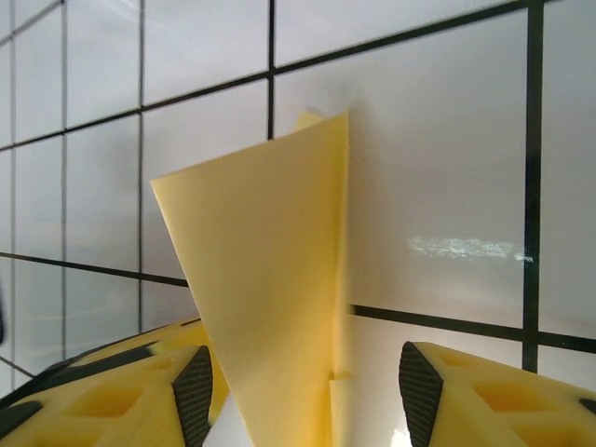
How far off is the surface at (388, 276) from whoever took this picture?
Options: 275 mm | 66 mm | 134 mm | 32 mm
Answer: 134 mm
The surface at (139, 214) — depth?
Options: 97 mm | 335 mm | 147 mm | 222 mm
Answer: 222 mm
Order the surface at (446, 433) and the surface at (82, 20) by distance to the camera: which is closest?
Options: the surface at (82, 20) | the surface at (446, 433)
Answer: the surface at (446, 433)
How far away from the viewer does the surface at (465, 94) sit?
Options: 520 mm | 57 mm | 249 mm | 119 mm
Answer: 119 mm
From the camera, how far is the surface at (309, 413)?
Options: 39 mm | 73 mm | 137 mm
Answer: 137 mm
